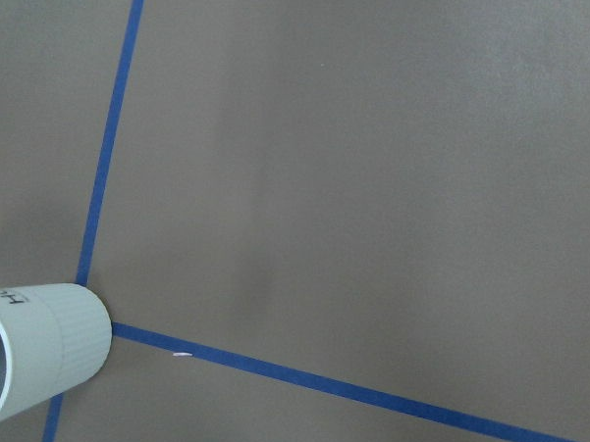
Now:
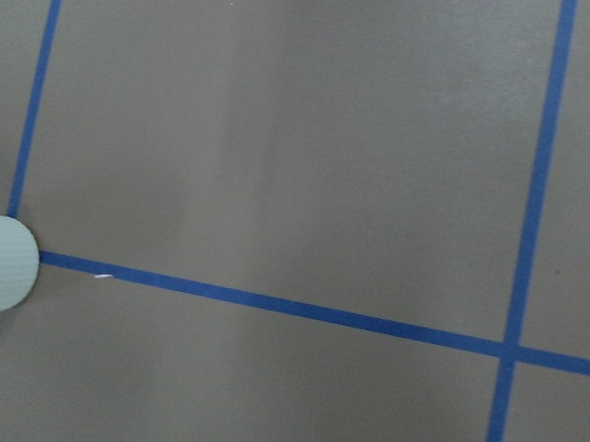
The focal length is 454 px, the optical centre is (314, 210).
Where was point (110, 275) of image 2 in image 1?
[189, 354]
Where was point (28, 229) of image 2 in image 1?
[100, 299]
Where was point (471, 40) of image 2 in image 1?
out of view
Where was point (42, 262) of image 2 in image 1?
[115, 334]
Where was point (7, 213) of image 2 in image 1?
[76, 280]
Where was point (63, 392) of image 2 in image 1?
out of view
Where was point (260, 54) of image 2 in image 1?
[356, 122]
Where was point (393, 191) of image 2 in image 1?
[504, 281]
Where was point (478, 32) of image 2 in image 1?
out of view
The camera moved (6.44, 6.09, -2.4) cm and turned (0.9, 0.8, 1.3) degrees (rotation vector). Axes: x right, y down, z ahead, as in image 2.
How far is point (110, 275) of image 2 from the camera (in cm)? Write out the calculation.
Match in image 1: (189, 354)
Lens distortion: small
With the camera's turn undone = (189, 354) rotated by (-0.9, -0.8, -1.3) degrees = (185, 365)
Parallax in y = 365 - 275 = 90 px
Pixels from centre = 365 - 210 = 155 px
Depth = (focal length × move down - pixels from centre × move ahead) / parallax = (454 × 6.09 - 155 × (-2.4)) / 90 = (2764.86 - (-372)) / 90 = 3136.86 / 90 = 34.9 cm
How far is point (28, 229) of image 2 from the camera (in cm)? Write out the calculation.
Match in image 1: (100, 299)
Lens distortion: small
With the camera's turn undone = (100, 299) rotated by (-0.9, -0.8, -1.3) degrees = (94, 312)
Parallax in y = 312 - 229 = 83 px
Pixels from centre = 312 - 210 = 102 px
Depth = (focal length × move down - pixels from centre × move ahead) / parallax = (454 × 6.09 - 102 × (-2.4)) / 83 = (2764.86 - (-244.8)) / 83 = 3009.66 / 83 = 36.3 cm
